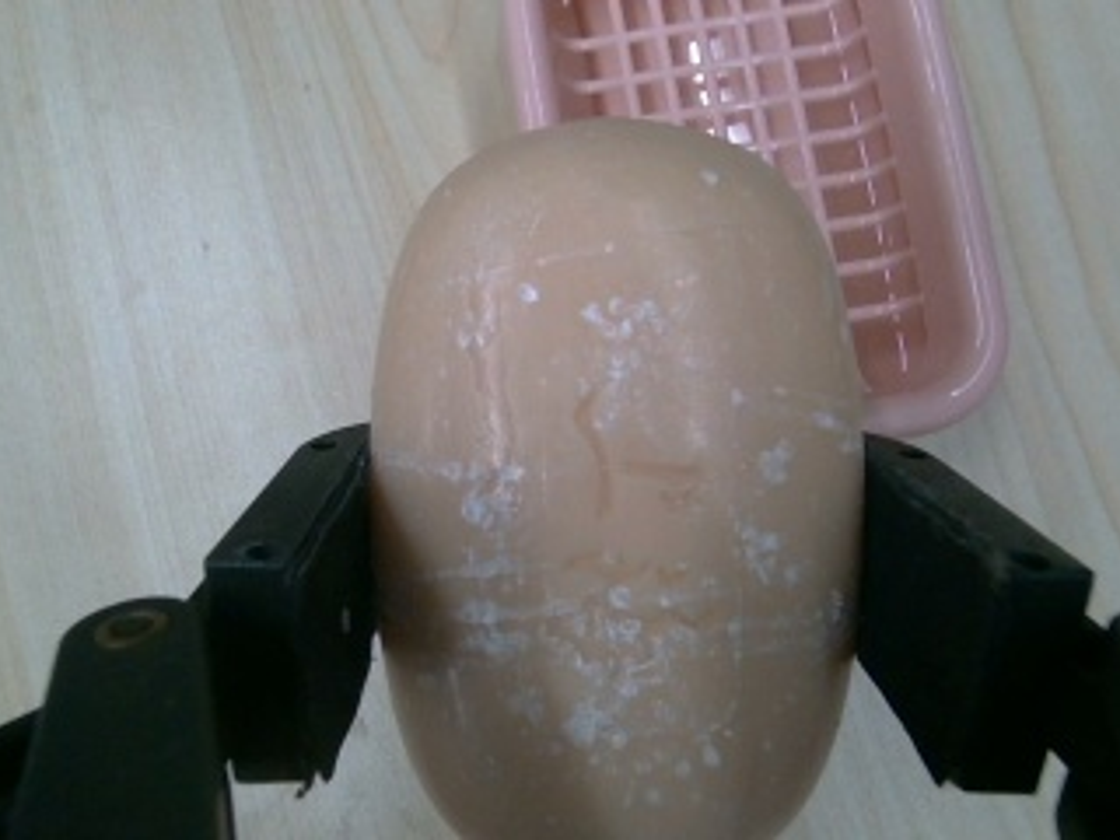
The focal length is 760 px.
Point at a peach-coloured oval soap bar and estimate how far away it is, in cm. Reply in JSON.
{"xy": [617, 390], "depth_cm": 7.2}
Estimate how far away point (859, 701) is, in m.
0.172
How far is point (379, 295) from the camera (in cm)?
18.0
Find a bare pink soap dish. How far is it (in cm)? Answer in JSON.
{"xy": [817, 78], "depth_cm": 16.5}
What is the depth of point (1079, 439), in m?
0.176
